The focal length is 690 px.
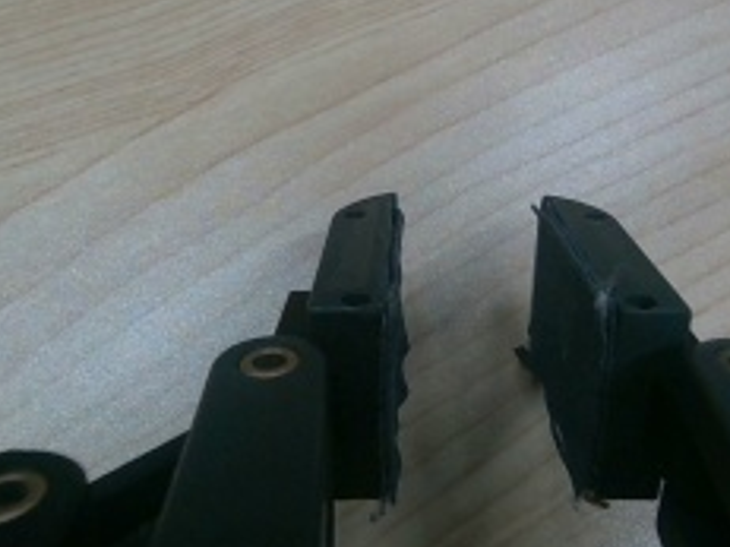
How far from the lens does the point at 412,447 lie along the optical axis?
0.348 ft

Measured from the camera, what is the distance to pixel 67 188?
0.407 ft

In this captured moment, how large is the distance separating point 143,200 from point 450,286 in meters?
0.056

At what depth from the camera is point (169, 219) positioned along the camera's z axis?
12.1cm

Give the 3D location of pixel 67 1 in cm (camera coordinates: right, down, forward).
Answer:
(-6.0, -5.5, 13.9)

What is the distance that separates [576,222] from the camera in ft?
0.273

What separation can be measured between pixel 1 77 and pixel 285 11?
0.056 meters

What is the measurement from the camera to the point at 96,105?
13.0 cm

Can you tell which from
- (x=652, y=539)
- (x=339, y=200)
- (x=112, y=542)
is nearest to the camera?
(x=112, y=542)

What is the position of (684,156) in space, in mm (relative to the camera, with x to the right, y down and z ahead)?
(59, -22, 122)

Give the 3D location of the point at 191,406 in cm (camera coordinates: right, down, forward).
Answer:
(-2.7, 2.0, 11.0)

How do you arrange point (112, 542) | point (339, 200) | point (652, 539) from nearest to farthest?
point (112, 542), point (652, 539), point (339, 200)

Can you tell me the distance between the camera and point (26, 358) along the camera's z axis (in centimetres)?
11.3

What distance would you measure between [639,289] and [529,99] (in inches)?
2.62

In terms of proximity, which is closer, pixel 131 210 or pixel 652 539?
pixel 652 539

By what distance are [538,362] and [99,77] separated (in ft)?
0.317

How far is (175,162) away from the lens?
12.5cm

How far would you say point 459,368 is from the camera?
110 millimetres

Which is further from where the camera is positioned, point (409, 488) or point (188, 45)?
point (188, 45)

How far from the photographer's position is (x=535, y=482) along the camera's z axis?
0.103m

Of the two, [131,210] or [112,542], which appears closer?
[112,542]

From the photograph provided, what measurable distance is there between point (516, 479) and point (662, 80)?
8.0 centimetres

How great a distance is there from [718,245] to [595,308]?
59mm
